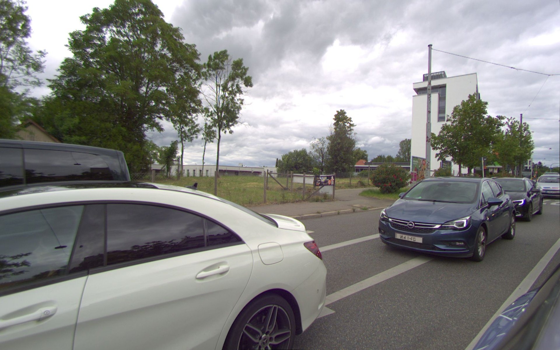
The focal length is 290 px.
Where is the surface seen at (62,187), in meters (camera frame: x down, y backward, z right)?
(0.08, -1.57, -1.16)

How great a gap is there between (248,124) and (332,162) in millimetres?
29617

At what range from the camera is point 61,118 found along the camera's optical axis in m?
20.1

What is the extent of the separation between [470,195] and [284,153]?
5239cm

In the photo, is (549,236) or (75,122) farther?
(75,122)

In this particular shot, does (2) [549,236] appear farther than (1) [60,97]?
No

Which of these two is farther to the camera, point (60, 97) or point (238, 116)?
point (238, 116)

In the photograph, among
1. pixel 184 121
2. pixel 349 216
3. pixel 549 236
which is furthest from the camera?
pixel 184 121

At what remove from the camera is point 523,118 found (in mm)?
46616

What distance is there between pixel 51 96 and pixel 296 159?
40328mm

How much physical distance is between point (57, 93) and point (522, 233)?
27.3 metres

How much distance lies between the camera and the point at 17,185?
1560 mm

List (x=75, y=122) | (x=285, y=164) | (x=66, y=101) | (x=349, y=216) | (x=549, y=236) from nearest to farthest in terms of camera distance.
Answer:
(x=549, y=236) < (x=349, y=216) < (x=75, y=122) < (x=66, y=101) < (x=285, y=164)

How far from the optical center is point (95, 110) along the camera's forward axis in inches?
856

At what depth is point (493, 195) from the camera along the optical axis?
219 inches

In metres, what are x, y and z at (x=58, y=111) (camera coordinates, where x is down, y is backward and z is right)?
(-3.94, -19.60, -14.72)

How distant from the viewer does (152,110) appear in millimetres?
24387

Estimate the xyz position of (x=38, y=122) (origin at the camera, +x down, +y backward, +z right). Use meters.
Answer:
(-3.25, -19.86, -16.34)

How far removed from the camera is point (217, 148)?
109 ft

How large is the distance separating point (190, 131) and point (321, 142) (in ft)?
98.5

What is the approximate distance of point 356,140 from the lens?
58.7m

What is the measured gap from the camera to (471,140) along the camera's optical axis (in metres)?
25.2

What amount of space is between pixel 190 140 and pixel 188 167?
97.8 feet
